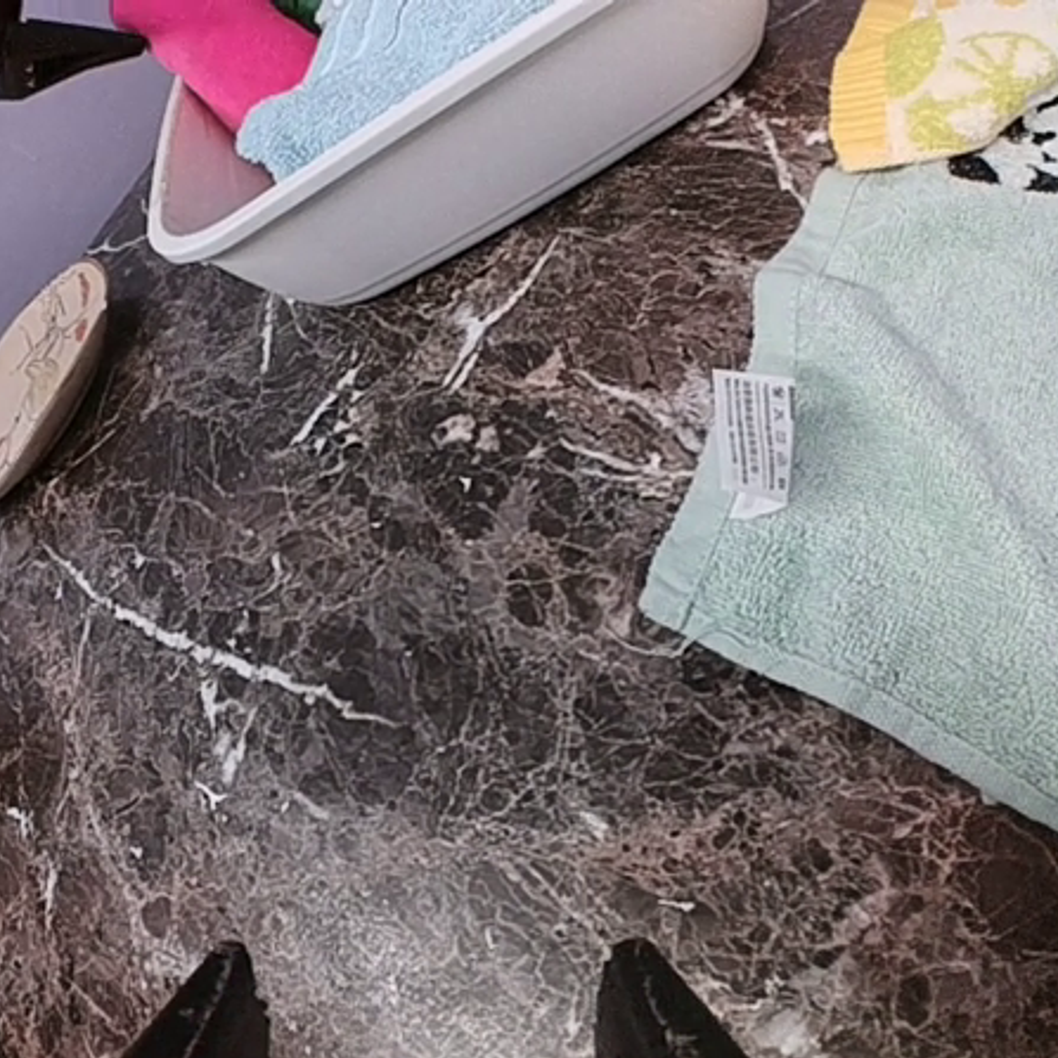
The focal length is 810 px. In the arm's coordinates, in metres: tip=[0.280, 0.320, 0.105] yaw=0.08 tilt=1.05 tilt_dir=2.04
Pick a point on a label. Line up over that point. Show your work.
Label: at (756, 436)
Spot straight below the gripper: (664, 962)
Gap right in the image ≈ 0.045 m
Gap up in the image ≈ 0.105 m
Image right, in the arm's axes = (cos(yaw), sin(yaw)) = (cos(0.08), sin(0.08)) = (0.997, 0.080)
Image up, in the arm's axes = (-sin(yaw), cos(yaw)) = (-0.080, 0.997)
Move = gap right × image right + gap up × image up = 0.045 × (0.997, 0.080) + 0.105 × (-0.080, 0.997) = (0.036, 0.108) m
Goal = tip + move = (0.280, 0.320) + (0.036, 0.108) = (0.316, 0.428) m
Length of the move = √(0.036² + 0.108²) = 0.114 m
Lined up before moving (within 0.02 m)? 0.114 ≥ 0.02, so no
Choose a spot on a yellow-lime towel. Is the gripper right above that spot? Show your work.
Yellow-lime towel: at (1018, 60)
Spot straight below the gripper: (664, 962)
Gap right in the image ≈ 0.159 m
Gap up in the image ≈ 0.202 m
Image right, in the arm's axes = (cos(yaw), sin(yaw)) = (cos(0.08), sin(0.08)) = (0.997, 0.080)
Image up, in the arm's axes = (-sin(yaw), cos(yaw)) = (-0.080, 0.997)
Move = gap right × image right + gap up × image up = 0.159 × (0.997, 0.080) + 0.202 × (-0.080, 0.997) = (0.142, 0.214) m
Goal = tip + move = (0.280, 0.320) + (0.142, 0.214) = (0.422, 0.534) m
Length of the move = √(0.142² + 0.214²) = 0.257 m
Lined up (within 0.02 m)? 0.257 ≥ 0.02, so no
